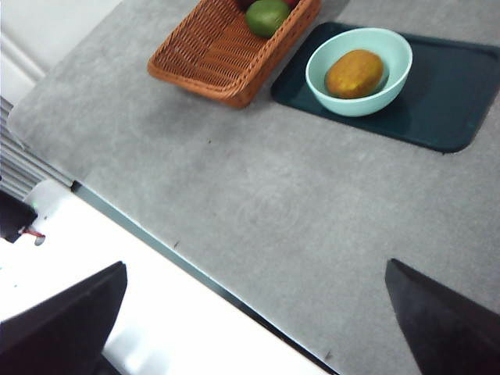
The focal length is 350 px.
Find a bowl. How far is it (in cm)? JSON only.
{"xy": [386, 43], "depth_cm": 43.5}
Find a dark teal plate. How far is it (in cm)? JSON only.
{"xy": [440, 108], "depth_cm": 41.6}
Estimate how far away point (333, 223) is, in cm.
39.1
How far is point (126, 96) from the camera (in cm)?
62.9
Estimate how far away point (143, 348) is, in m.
0.391
